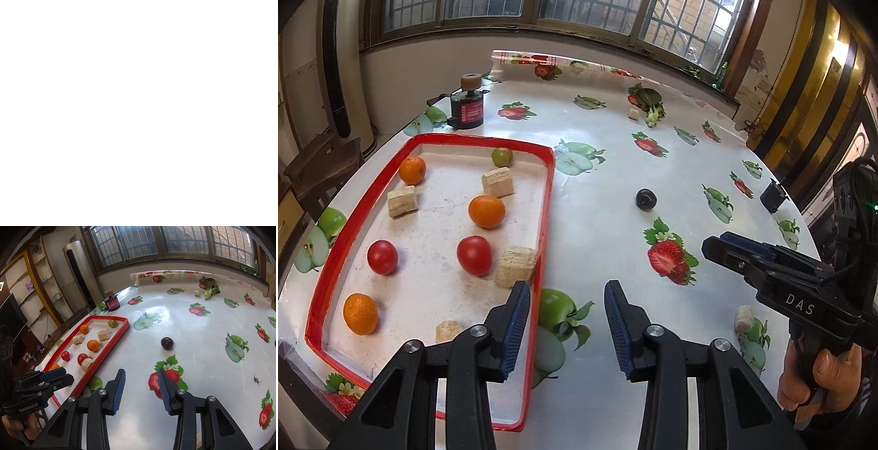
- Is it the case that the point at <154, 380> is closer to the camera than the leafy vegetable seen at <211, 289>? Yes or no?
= yes
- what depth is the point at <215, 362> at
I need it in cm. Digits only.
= 18
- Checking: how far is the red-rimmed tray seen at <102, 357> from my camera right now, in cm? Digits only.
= 24
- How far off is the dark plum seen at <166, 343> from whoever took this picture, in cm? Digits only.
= 22
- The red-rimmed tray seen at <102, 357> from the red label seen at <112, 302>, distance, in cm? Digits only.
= 26
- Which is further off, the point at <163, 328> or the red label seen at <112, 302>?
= red label seen at <112, 302>
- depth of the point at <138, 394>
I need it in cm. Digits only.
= 18
